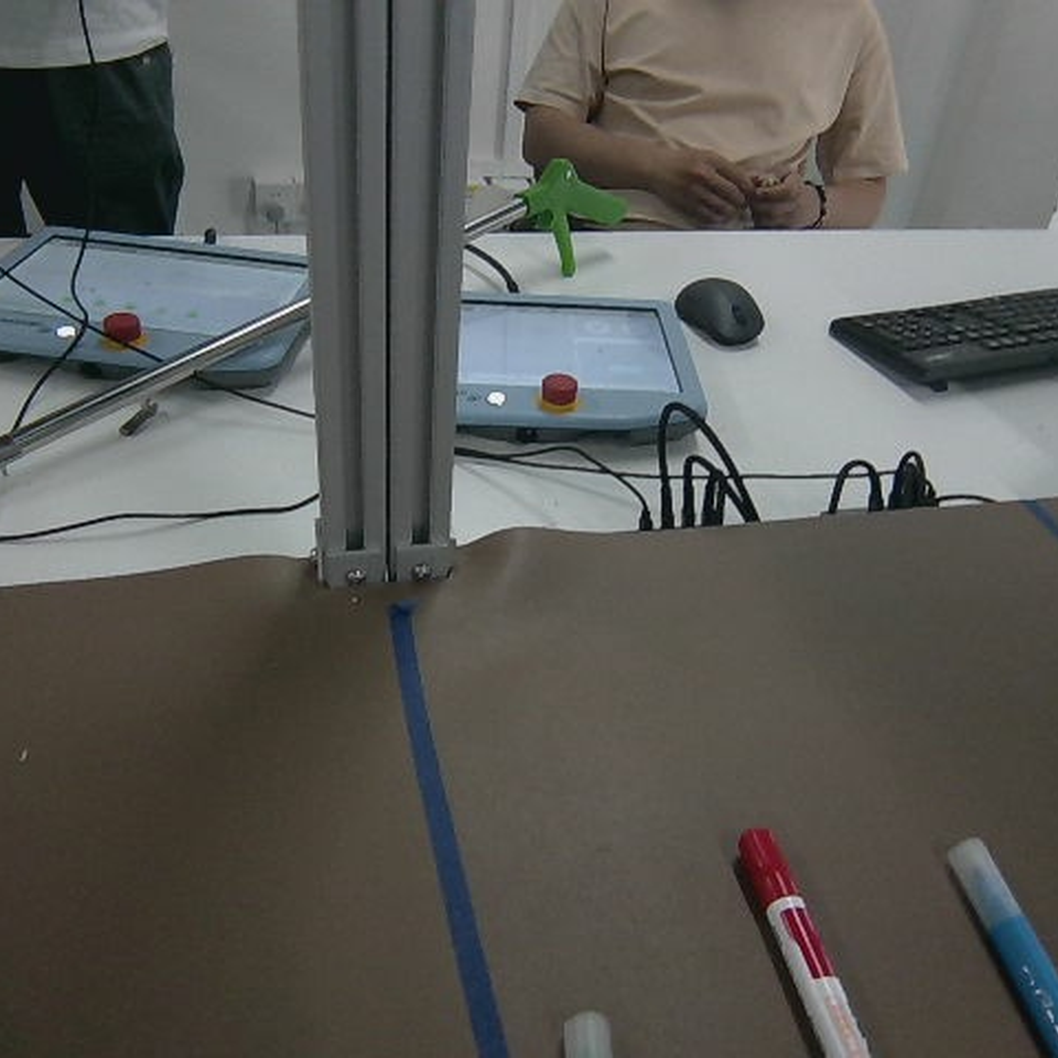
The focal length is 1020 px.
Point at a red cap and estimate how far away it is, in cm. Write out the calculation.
Location: (770, 876)
Edges: (751, 830), (778, 898)
Size in the image = √((778 − 751)² + (898 − 830)²) = 73 px
Actual size ≈ 2.8 cm
Depth = focal length × actual size ÷ size in the image = 1020 × 2.8 ÷ 73 = 39.1 cm
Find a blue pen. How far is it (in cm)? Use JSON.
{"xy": [1050, 1001], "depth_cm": 36.4}
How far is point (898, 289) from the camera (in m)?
1.162
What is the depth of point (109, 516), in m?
0.710
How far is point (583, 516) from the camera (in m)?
0.760
